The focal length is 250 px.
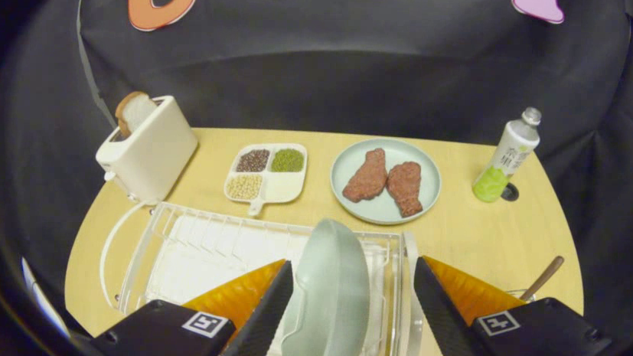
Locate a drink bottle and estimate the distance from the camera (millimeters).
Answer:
(507,161), 302 millimeters

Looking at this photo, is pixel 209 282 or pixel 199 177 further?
pixel 199 177

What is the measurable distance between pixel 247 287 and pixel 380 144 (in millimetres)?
458

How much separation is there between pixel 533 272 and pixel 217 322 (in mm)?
461

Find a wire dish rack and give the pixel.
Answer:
[195,253]

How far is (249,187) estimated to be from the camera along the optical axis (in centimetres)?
46.0

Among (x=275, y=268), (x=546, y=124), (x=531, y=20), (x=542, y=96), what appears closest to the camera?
(x=275, y=268)

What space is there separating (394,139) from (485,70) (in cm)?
32.0

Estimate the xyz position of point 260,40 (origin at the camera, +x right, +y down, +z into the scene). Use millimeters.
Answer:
(-148, -367, 486)

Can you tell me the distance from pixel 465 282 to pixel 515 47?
629 millimetres

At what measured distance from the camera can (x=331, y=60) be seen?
51.2cm

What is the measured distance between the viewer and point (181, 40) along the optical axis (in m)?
0.48

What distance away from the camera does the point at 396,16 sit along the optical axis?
1.294ft

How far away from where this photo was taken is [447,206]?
394 mm

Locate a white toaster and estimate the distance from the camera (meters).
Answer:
(152, 148), 0.410 meters

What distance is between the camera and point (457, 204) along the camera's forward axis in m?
0.39

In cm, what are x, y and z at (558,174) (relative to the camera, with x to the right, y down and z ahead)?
(91.9, 0.3, 60.0)

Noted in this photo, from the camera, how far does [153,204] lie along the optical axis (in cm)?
43.3

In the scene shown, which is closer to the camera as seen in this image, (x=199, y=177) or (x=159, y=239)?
(x=159, y=239)

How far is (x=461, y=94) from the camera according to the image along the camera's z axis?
1.678 feet

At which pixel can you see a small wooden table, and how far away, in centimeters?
(486,238), 33.5 centimeters
